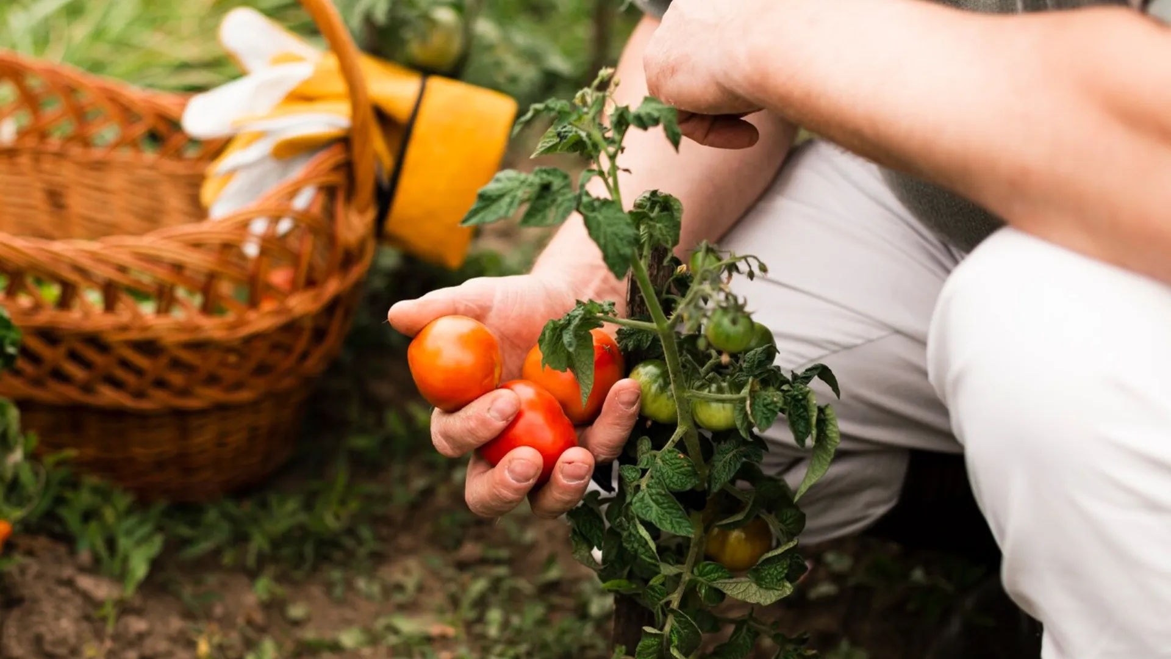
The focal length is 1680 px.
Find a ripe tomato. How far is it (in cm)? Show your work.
Pixel: (534, 428)
Endpoints: (537, 483), (544, 390)
Apparent size = √((544 - 537)² + (483 - 390)²) = 93 px
Actual size ≈ 5.3 cm
Distance from the camera = focal length · actual size / apparent size = 1680 · 5.3 / 93 = 95.7 cm
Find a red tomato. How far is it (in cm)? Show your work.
Pixel: (569, 384)
Endpoints: (521, 376), (626, 367)
Apparent size = √((626 - 521)² + (376 - 367)²) = 105 px
Actual size ≈ 6.2 cm
Distance from the camera = focal length · actual size / apparent size = 1680 · 6.2 / 105 = 99.2 cm
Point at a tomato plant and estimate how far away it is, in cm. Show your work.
Pixel: (679, 399)
Endpoints: (585, 90), (745, 652)
Apparent size = √((745 - 585)² + (652 - 90)²) = 584 px
Actual size ≈ 32.4 cm
Distance from the camera = focal length · actual size / apparent size = 1680 · 32.4 / 584 = 93.2 cm
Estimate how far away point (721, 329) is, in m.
0.852
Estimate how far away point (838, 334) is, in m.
1.141
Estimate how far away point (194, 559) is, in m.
1.450
